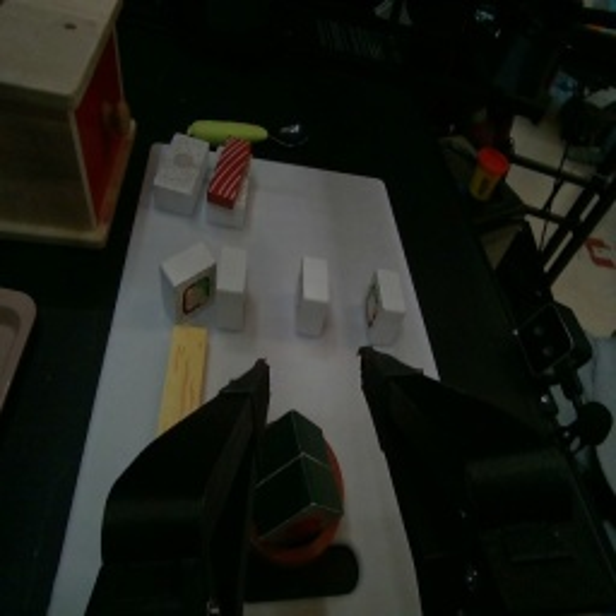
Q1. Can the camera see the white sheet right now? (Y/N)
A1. Y.

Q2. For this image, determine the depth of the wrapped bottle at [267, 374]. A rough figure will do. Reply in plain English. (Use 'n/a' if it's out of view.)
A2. n/a

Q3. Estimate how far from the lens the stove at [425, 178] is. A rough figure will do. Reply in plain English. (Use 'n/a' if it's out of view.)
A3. n/a

